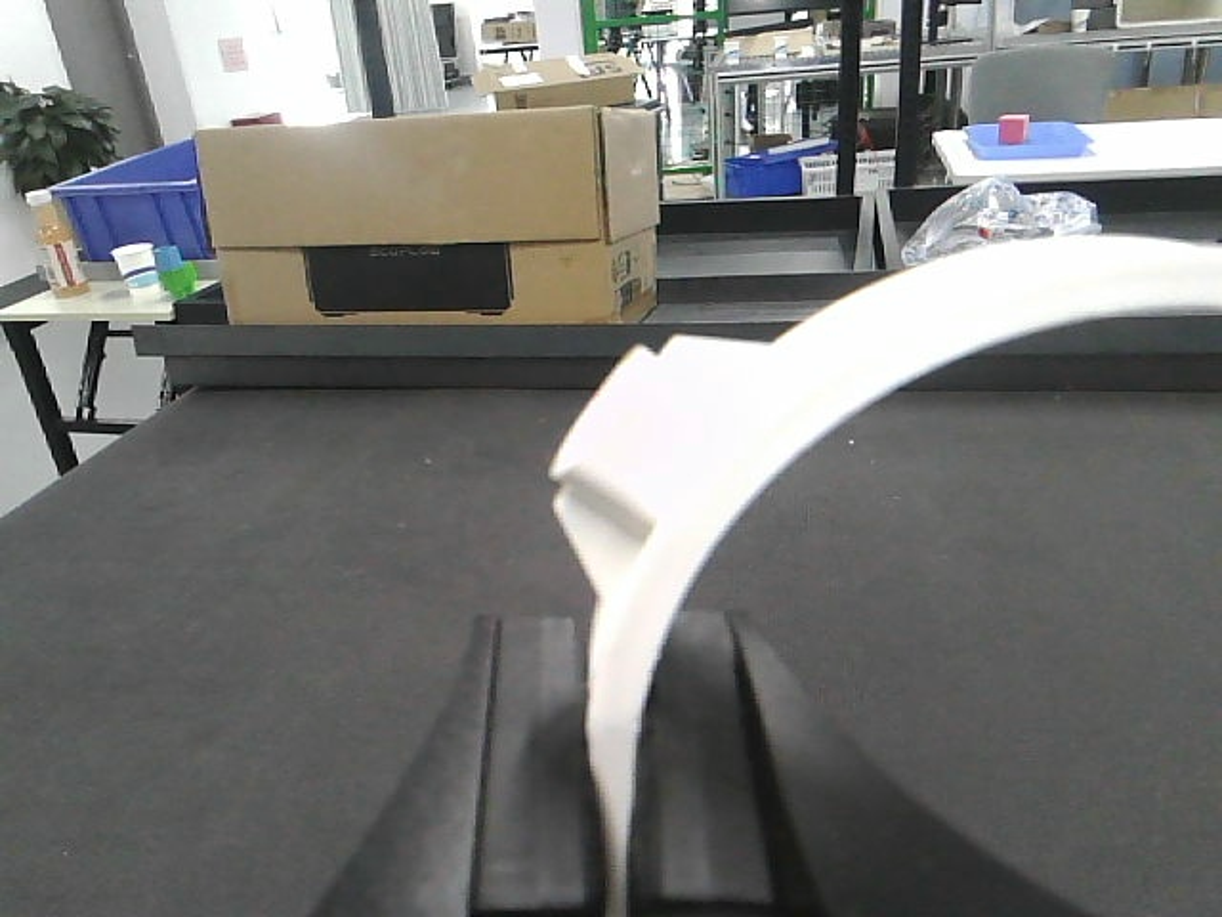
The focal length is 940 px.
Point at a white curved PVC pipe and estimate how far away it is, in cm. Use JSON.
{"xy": [697, 421], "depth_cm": 9.5}
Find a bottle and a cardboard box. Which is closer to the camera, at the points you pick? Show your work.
Bottle: at (52, 230), depth ≈ 170.1 cm
Cardboard box: at (506, 218), depth ≈ 99.6 cm
Comparison: 99.6 < 170.1
Closer to the camera: cardboard box
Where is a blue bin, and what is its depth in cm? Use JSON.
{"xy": [142, 199], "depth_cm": 173.8}
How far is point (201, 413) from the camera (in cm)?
108.6
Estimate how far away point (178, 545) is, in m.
0.818
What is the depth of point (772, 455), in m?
0.087
